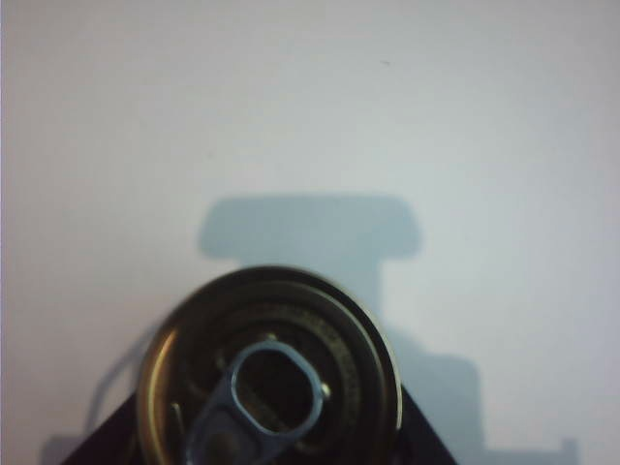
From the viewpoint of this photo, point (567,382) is 5.8 in away.
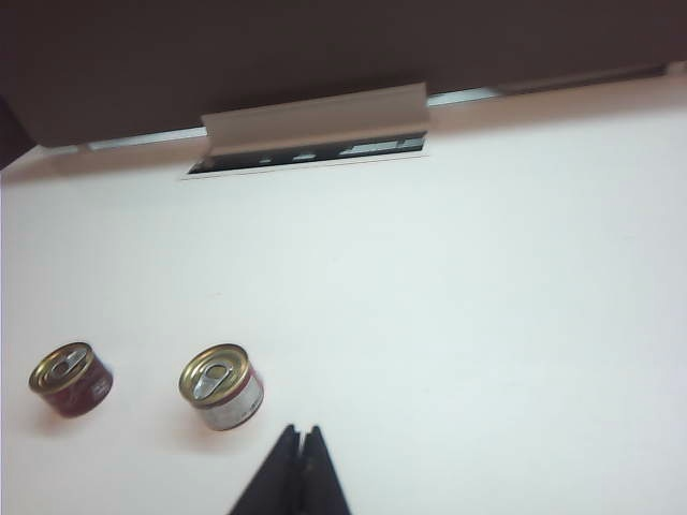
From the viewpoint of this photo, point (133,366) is 17.6 in away.
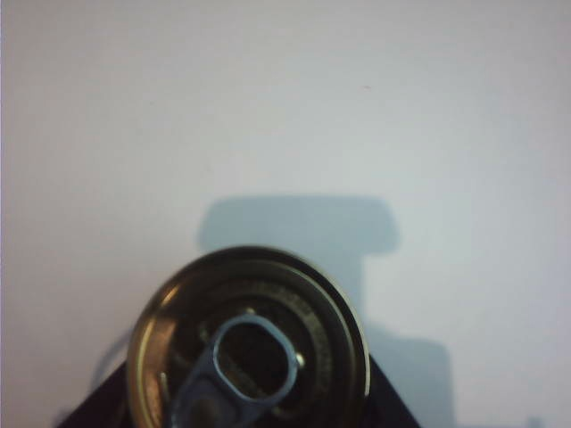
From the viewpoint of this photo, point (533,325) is 6.0 in away.
